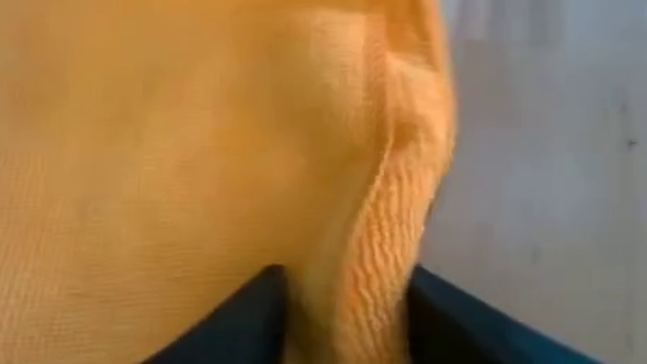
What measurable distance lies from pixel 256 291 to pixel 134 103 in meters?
0.07

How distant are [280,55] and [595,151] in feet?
0.27

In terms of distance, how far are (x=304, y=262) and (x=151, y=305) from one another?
0.04 metres

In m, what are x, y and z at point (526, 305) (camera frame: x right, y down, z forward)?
(0.044, 0.027, 0.100)

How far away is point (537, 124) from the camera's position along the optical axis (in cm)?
11.8

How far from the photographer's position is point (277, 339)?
8.5 centimetres

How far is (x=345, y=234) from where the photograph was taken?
99mm

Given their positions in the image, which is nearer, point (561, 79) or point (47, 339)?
point (47, 339)

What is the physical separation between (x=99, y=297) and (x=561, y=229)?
109 mm

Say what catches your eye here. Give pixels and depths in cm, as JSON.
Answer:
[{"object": "soft orange microfiber towel", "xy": [155, 163], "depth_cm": 11.7}]

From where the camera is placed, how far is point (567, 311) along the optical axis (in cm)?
9.9

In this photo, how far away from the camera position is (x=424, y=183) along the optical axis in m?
0.11

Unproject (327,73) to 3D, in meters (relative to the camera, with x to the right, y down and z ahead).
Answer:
(0.001, -0.028, 0.121)

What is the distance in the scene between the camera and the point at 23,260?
0.351 ft

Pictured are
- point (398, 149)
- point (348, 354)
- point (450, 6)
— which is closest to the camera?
point (348, 354)

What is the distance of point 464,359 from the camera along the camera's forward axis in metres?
0.07

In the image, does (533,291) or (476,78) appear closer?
(533,291)

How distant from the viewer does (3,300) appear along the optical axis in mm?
103
